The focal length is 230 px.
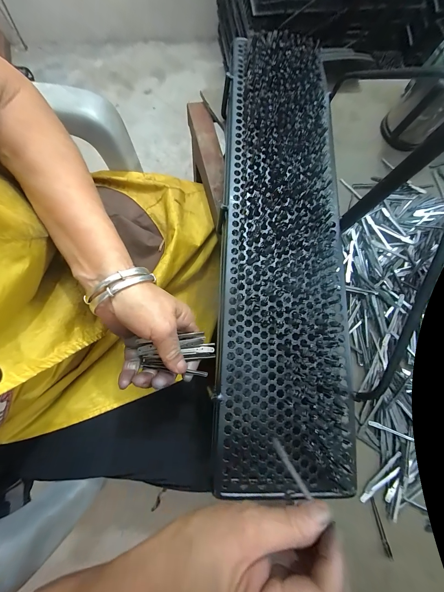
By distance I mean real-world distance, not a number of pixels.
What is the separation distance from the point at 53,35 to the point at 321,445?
66.93 inches

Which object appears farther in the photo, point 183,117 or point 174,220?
point 183,117

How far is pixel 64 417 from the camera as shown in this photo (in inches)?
11.36

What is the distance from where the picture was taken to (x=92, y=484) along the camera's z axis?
31.1 cm

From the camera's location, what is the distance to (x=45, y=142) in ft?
0.66

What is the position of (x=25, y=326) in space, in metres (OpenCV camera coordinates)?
(-0.194, 0.030, 0.228)

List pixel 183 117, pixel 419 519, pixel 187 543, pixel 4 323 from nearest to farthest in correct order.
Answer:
pixel 187 543 < pixel 4 323 < pixel 419 519 < pixel 183 117

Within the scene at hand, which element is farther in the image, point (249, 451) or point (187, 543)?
point (249, 451)

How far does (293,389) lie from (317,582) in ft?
0.44

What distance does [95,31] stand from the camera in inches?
39.33

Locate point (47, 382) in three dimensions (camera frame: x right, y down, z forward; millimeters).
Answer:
(-198, 99, 262)

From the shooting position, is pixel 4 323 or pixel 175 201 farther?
pixel 175 201

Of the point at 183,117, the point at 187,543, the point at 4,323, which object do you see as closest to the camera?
the point at 187,543

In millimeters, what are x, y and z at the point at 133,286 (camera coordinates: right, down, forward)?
(-75, -8, 196)

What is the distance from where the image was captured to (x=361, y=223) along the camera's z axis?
1.166 feet

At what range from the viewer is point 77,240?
19.8cm

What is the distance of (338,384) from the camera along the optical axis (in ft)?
0.80

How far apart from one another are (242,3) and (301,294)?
101.1 cm

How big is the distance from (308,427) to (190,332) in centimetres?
15.4

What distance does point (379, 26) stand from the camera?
0.69 metres

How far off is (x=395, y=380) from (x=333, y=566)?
0.803 feet

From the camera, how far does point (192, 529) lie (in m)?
0.15

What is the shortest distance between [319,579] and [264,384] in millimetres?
131
